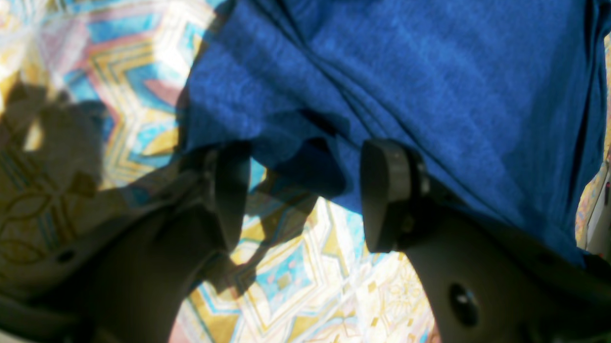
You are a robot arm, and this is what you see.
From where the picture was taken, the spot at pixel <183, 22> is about 91 mm away.
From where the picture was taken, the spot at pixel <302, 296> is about 149 mm away.
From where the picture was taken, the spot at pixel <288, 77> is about 106 mm away.
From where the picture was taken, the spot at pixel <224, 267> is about 120 mm away.
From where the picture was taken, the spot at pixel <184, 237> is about 79 mm away.
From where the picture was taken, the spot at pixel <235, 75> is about 94 mm away.
